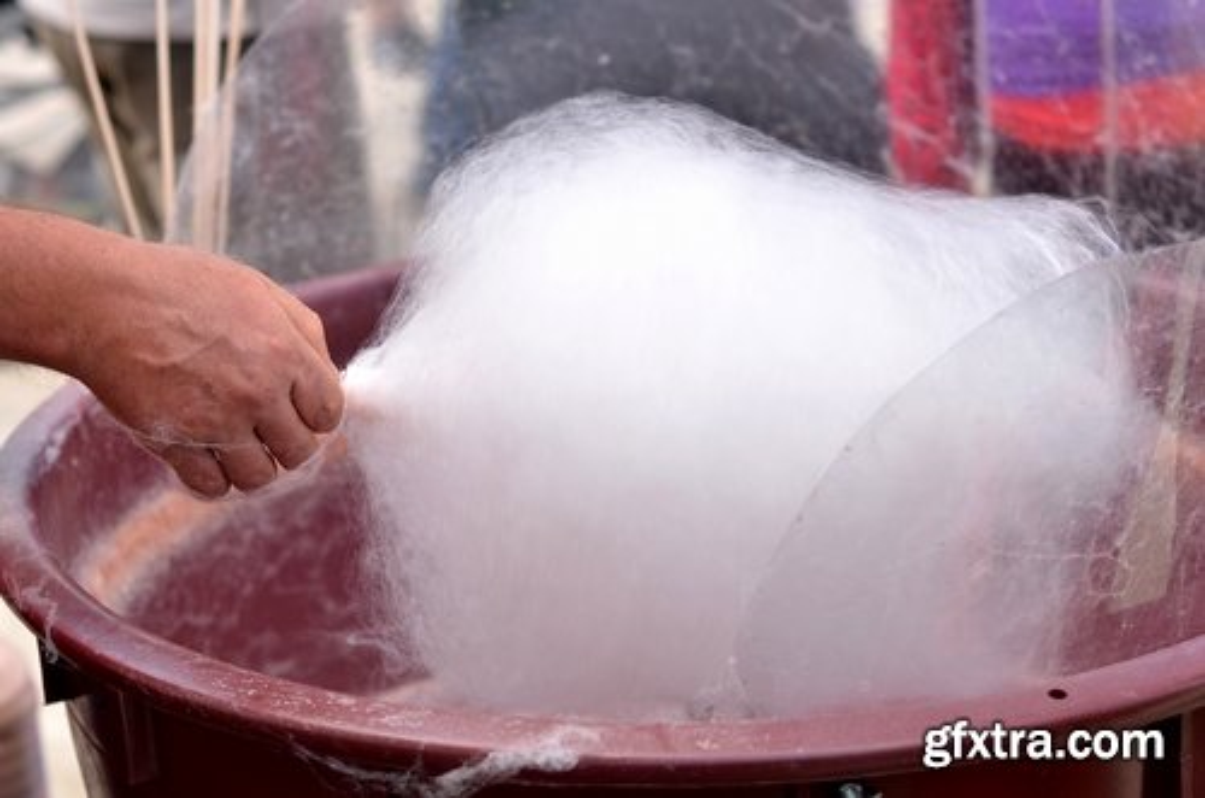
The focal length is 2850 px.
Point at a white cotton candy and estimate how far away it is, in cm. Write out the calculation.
Position in the image: (644, 391)
Edge pixels: (398, 615), (876, 182)
Apparent size = sqrt((876 - 398)**2 + (615 - 182)**2) = 645 px
True size ~ 29.0 cm
Depth = focal length * true size / apparent size = 2850 * 29.0 / 645 = 128.1 cm
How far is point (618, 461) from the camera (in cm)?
125.5
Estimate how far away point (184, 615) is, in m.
1.52
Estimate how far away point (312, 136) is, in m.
1.70
